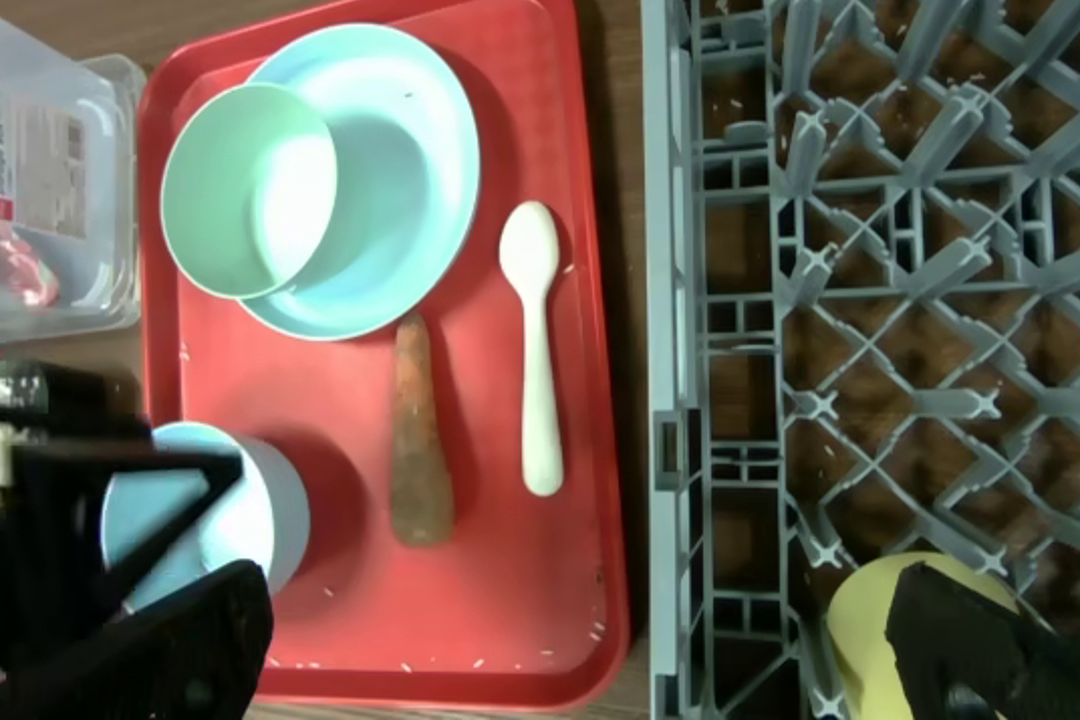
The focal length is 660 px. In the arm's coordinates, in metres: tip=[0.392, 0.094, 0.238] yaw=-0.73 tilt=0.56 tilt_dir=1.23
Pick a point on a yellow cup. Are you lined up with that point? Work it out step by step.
Yellow cup: at (867, 624)
Going straight down, the gripper lands at: (677, 484)
Error right in the image ≈ 0.071 m
Error up in the image ≈ -0.055 m
Image right, in the arm's axes = (cos(yaw), sin(yaw)) = (cos(-0.73), sin(-0.73)) = (0.745, -0.667)
Image up, in the arm's axes = (-sin(yaw), cos(yaw)) = (0.667, 0.745)
Move = error right × image right + error up × image up = 0.071 × (0.745, -0.667) + (-0.055) × (0.667, 0.745) = (0.016, -0.088) m
Goal = tip + move = (0.392, 0.094) + (0.016, -0.088) = (0.408, 0.006) m
Length of the move = √(0.016² + (-0.088)²) = 0.089 m
Lined up (within 0.02 m)? 0.089 ≥ 0.02, so no
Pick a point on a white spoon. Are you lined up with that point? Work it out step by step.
White spoon: at (536, 347)
Going straight down, the gripper lands at: (677, 484)
Error right in the image ≈ -0.082 m
Error up in the image ≈ 0.061 m
Image right, in the arm's axes = (cos(yaw), sin(yaw)) = (cos(-0.73), sin(-0.73)) = (0.745, -0.667)
Image up, in the arm's axes = (-sin(yaw), cos(yaw)) = (0.667, 0.745)
Move = error right × image right + error up × image up = -0.082 × (0.745, -0.667) + 0.061 × (0.667, 0.745) = (-0.020, 0.100) m
Goal = tip + move = (0.392, 0.094) + (-0.020, 0.100) = (0.372, 0.194) m
Length of the move = √((-0.020)² + 0.100²) = 0.102 m
Lined up (within 0.02 m)? 0.102 ≥ 0.02, so no
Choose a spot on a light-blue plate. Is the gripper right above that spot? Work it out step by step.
Light-blue plate: at (406, 176)
Going straight down, the gripper lands at: (677, 484)
Error right in the image ≈ -0.164 m
Error up in the image ≈ 0.163 m
Image right, in the arm's axes = (cos(yaw), sin(yaw)) = (cos(-0.73), sin(-0.73)) = (0.745, -0.667)
Image up, in the arm's axes = (-sin(yaw), cos(yaw)) = (0.667, 0.745)
Move = error right × image right + error up × image up = -0.164 × (0.745, -0.667) + 0.163 × (0.667, 0.745) = (-0.013, 0.231) m
Goal = tip + move = (0.392, 0.094) + (-0.013, 0.231) = (0.379, 0.325) m
Length of the move = √((-0.013)² + 0.231²) = 0.231 m
Lined up (within 0.02 m)? 0.231 ≥ 0.02, so no
